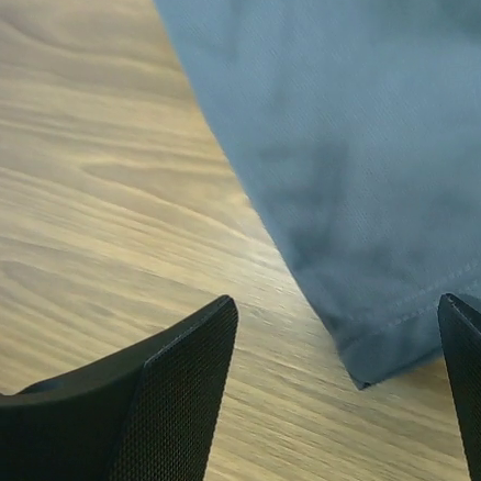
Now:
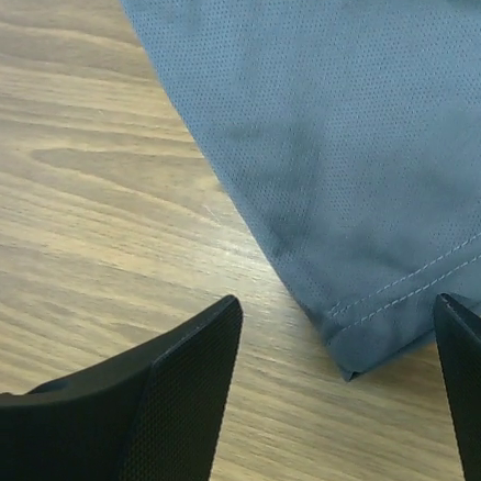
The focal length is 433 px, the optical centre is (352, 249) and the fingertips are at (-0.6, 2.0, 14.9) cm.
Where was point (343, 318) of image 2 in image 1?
[357, 330]
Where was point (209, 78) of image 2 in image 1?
[242, 102]
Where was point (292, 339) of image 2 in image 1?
[312, 348]
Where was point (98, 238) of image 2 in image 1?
[138, 246]
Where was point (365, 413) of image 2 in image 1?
[378, 422]
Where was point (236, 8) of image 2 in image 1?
[270, 39]
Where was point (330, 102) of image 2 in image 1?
[352, 127]
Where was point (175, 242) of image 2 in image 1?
[208, 252]
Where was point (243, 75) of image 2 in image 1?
[273, 100]
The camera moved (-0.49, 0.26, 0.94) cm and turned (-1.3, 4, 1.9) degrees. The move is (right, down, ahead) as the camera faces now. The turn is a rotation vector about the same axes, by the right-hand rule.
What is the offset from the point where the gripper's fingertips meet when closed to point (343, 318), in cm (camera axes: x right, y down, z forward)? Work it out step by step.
Match in image 1: (357, 330)
Lens distortion: small, but the shift is too small to rely on once the turn is undone
Estimated depth ≈ 16.2 cm
Right of the camera = (x − centre x) × depth ÷ focal length = (343 − 352) × 16.2 ÷ 433 = -0.3 cm
Down from the camera = (y − centre y) × depth ÷ focal length = (318 − 249) × 16.2 ÷ 433 = 2.6 cm
From the fingertips = (right, down, depth) − fingertips = (-0.3, 2.6, 16.2) − (-0.6, 2.0, 14.9) = (0.3, 0.6, 1.3) cm
Would the fingertips close on that exact spot? maybe
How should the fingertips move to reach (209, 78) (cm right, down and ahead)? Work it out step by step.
Match in image 1: (242, 102)
Lens distortion: small, but the shift is too small to rely on once the turn is undone
Estimated depth ≈ 15.7 cm
Right of the camera = (x − centre x) × depth ÷ focal length = (209 − 352) × 15.7 ÷ 433 = -5.2 cm
Down from the camera = (y − centre y) × depth ÷ focal length = (78 − 249) × 15.7 ÷ 433 = -6.2 cm
From the fingertips = (right, down, depth) − fingertips = (-5.2, -6.2, 15.7) − (-0.6, 2.0, 14.9) = (-4.6, -8.2, 0.8) cm
Would the fingertips close on that exact spot? no
